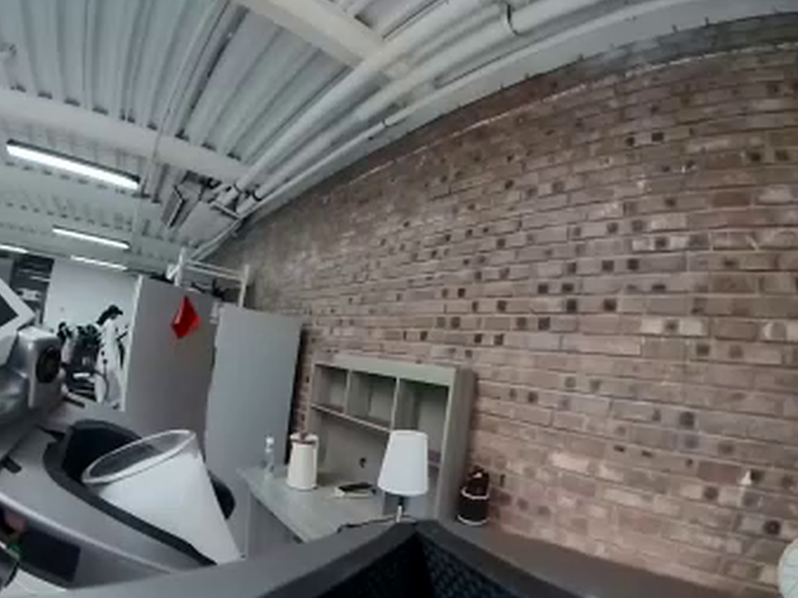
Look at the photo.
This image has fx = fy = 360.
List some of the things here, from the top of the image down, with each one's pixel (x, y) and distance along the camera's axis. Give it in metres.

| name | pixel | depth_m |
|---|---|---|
| white paper roll | [303, 462] | 1.401 |
| white table lamp | [404, 469] | 1.026 |

